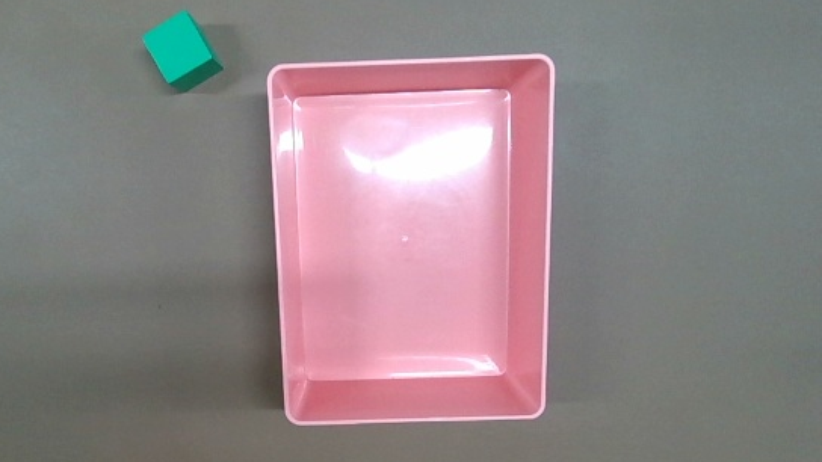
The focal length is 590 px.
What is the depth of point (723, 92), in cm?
56.2
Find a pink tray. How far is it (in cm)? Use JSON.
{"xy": [410, 165], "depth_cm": 58.7}
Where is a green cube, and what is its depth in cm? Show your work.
Location: (179, 47)
Opposite edges: (157, 67), (205, 38)
Span in the image = √((205 - 157)² + (67 - 38)²) = 56 px
Actual span ≈ 5.1 cm
Distance = focal length · actual span / span in the image = 590 · 5.1 / 56 = 53.7 cm
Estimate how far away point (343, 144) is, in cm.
58.5
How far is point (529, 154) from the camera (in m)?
0.53
